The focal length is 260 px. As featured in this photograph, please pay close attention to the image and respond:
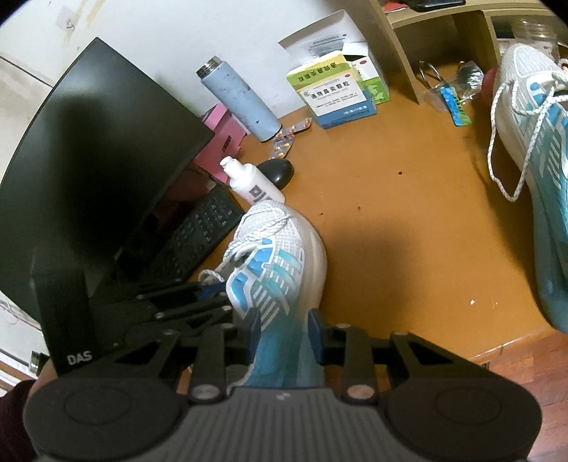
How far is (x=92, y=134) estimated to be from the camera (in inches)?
13.10

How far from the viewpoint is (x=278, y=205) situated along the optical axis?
305mm

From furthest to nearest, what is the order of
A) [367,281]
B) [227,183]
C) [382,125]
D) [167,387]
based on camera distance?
[227,183] > [382,125] > [367,281] > [167,387]

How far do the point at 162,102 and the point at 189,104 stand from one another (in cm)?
25.5

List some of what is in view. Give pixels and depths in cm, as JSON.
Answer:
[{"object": "black monitor", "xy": [88, 159], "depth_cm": 34.5}]

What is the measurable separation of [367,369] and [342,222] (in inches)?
9.99

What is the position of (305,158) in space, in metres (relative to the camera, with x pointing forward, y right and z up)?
(0.417, 0.036, 0.151)

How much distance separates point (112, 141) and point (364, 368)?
474 mm

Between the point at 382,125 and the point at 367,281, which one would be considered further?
the point at 382,125

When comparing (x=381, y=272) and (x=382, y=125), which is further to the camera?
(x=382, y=125)

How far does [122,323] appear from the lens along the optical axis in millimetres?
148

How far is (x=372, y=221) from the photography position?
27.9cm

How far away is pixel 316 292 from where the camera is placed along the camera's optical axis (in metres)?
0.250

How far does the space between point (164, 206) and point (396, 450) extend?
2.265ft

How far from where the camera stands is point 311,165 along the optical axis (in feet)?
1.306

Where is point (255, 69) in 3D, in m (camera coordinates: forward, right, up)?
(0.476, -0.061, 0.391)

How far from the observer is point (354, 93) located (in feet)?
1.116

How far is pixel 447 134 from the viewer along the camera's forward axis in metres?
0.265
